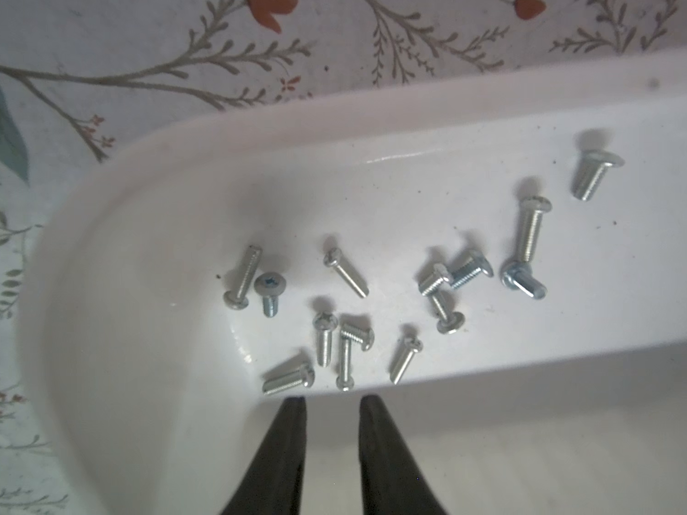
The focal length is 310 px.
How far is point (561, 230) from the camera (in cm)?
11.5
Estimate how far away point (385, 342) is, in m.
0.13
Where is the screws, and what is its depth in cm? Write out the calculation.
Pixel: (346, 273)
Edges: (327, 251), (368, 293)
Size in the image = sqrt((368 - 327)^2 + (293 - 251)^2) = 59 px
Actual size ≈ 2.3 cm
Distance = focal length * actual size / size in the image = 310 * 2.3 / 59 = 12.1 cm
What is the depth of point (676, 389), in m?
0.14
